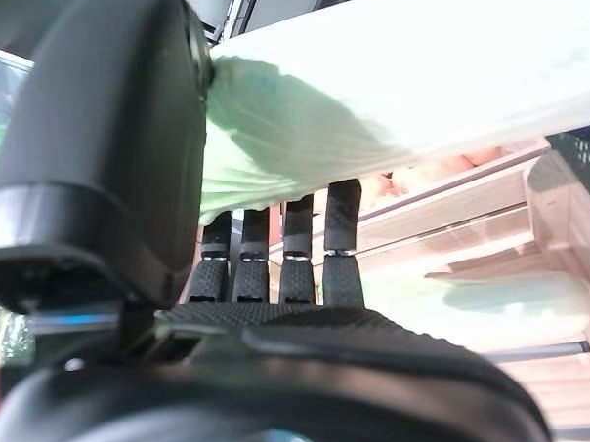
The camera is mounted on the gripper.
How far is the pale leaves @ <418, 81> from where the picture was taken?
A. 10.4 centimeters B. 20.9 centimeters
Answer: A
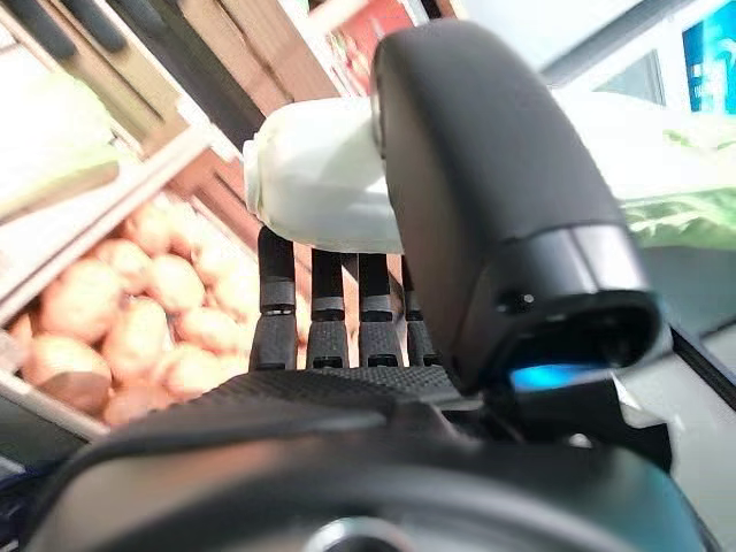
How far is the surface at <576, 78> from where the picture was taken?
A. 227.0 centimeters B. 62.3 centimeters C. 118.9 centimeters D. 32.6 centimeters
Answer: C
